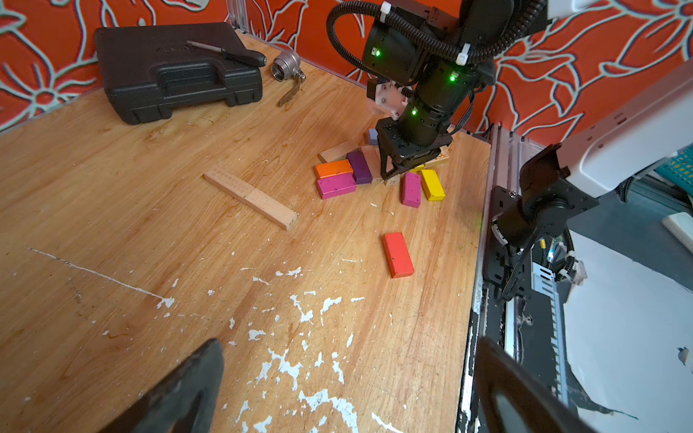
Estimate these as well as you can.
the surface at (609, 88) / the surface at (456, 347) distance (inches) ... 22.6
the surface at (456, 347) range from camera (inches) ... 12.8
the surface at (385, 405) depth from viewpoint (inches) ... 11.1
